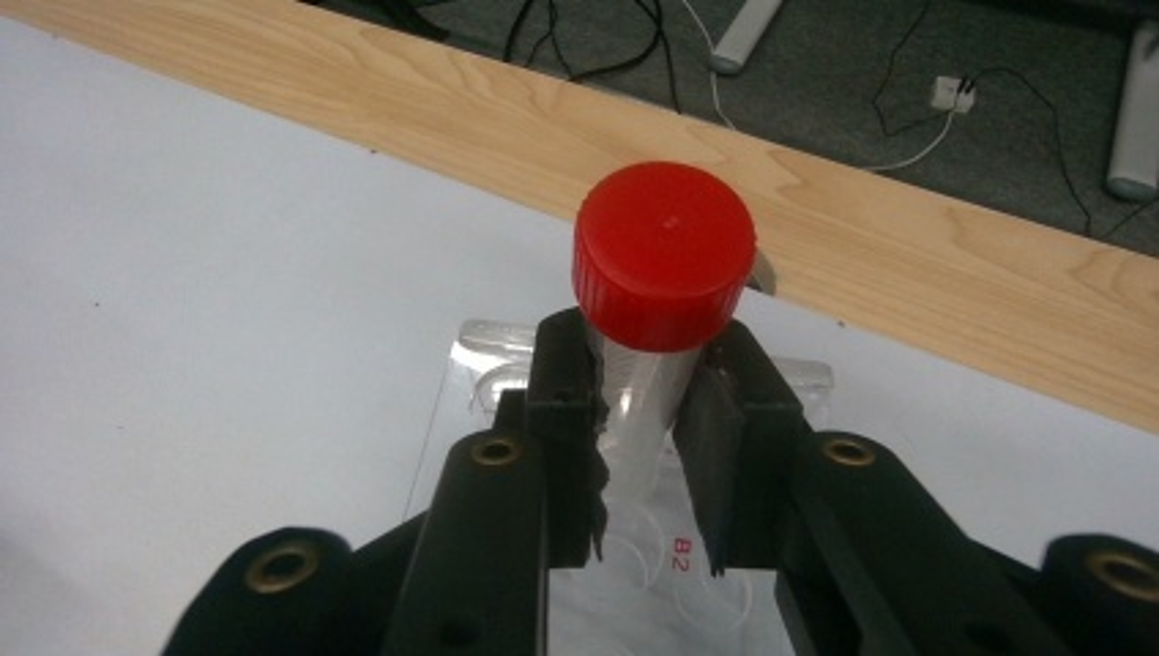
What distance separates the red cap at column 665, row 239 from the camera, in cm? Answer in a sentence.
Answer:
From the lens, the red cap at column 665, row 239 is about 5.6 centimetres away.
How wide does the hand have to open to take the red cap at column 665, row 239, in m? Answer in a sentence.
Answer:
The width of the red cap at column 665, row 239 is 0.017 metres.
